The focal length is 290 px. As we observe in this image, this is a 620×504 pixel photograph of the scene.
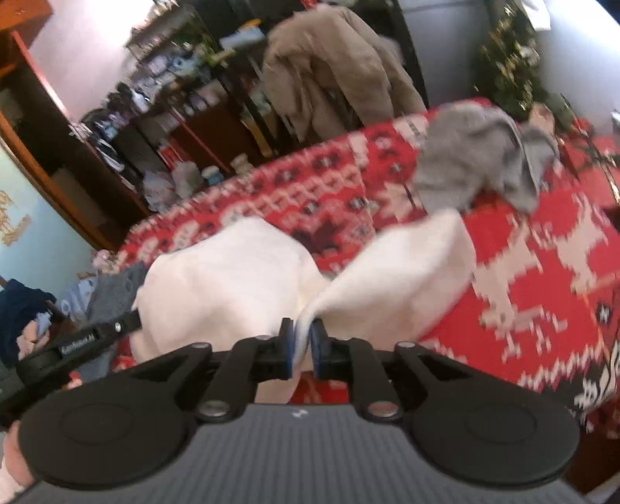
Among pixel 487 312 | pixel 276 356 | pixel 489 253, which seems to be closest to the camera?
pixel 276 356

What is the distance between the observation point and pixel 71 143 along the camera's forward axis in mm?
1623

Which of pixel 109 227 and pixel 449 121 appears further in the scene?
pixel 109 227

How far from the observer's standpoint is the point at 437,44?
41.97 inches

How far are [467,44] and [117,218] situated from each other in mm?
3246

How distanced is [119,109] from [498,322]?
248.4cm

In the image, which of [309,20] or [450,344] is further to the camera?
[309,20]

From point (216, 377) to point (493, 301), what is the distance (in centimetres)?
27.0

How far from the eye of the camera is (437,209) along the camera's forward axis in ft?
1.086

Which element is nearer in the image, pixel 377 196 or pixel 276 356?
pixel 276 356

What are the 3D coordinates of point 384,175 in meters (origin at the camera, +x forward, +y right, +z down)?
(0.424, 0.135, -0.122)

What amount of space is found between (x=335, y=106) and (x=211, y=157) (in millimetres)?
1051

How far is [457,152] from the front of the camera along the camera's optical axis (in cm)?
31.8

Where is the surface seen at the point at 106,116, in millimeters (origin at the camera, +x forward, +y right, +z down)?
(1762, -1567, -1127)

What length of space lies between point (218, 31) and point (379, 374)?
1792 mm

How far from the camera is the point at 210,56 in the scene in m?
1.381

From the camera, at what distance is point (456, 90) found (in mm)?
1249

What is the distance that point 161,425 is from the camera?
0.046 metres

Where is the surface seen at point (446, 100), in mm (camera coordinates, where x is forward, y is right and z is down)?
(1312, 849, -873)

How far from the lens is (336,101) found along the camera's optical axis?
111.3cm

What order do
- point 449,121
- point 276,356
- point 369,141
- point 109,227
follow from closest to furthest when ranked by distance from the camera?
point 276,356 → point 449,121 → point 369,141 → point 109,227

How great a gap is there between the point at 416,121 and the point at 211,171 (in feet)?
5.498

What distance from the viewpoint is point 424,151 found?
377 mm
